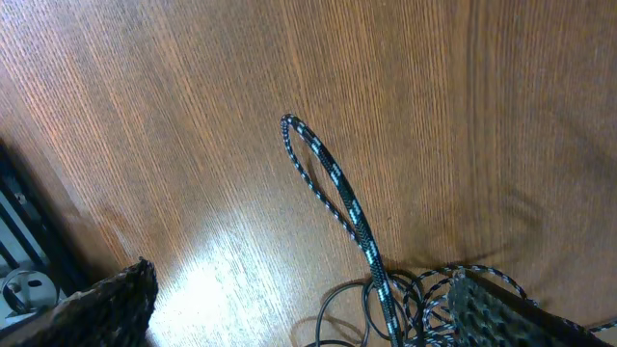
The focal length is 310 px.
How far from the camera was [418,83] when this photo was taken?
0.678ft

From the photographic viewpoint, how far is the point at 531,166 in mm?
232

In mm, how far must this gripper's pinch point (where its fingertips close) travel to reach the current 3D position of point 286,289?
192

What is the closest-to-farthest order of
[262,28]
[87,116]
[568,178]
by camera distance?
[262,28]
[87,116]
[568,178]

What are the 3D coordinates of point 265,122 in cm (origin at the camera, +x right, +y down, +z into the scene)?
(-3.0, -3.6, 21.7)

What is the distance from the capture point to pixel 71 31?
0.195 meters

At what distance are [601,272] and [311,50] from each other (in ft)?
1.018

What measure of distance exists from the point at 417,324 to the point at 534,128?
0.626 ft

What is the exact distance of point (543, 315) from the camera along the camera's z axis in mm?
67

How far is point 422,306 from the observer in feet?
0.920

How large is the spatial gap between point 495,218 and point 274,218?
17.6 cm

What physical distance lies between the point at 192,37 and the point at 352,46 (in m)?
0.101

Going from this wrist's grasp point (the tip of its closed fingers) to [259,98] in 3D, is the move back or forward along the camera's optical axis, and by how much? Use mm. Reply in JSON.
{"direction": "forward", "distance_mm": 115}

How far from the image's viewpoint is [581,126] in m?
0.221

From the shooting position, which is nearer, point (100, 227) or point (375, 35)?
point (375, 35)

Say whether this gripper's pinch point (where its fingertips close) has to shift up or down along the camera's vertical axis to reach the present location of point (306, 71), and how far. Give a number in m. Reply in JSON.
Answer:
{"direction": "up", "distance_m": 0.100}

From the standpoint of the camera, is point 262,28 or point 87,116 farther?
point 87,116

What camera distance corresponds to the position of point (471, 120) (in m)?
0.217

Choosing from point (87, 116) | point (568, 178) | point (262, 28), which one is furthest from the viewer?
point (568, 178)

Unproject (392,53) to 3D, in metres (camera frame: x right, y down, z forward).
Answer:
(0.054, -0.077, 0.199)

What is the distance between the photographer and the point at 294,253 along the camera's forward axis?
259 millimetres

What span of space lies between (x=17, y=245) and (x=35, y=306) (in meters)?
0.054

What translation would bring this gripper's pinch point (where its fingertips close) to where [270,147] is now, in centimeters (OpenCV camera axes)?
(-2.6, -5.2, 12.8)

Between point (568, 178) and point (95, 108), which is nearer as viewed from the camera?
point (95, 108)

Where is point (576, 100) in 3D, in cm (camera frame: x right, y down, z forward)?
(18.5, -5.1, 21.4)

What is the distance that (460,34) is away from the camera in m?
0.196

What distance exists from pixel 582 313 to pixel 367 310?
202 mm
